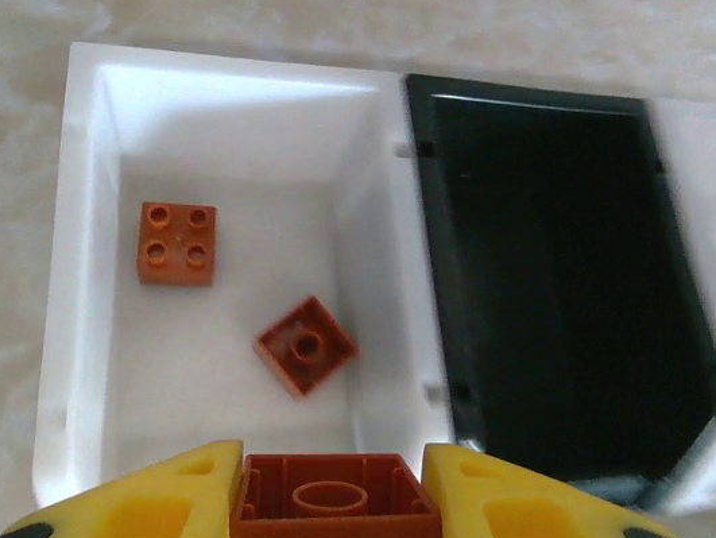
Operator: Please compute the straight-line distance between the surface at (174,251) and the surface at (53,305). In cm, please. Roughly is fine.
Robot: approx 7 centimeters
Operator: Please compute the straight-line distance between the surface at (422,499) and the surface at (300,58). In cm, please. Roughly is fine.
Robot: approx 27 centimeters
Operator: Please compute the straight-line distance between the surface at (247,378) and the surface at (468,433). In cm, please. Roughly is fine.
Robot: approx 10 centimeters
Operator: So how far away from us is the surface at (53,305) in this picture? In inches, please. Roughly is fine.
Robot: Maybe 6 inches.
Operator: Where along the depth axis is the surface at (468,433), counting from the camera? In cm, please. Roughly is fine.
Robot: That's 17 centimeters.
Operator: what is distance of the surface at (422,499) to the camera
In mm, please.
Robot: I'd say 80 millimeters.
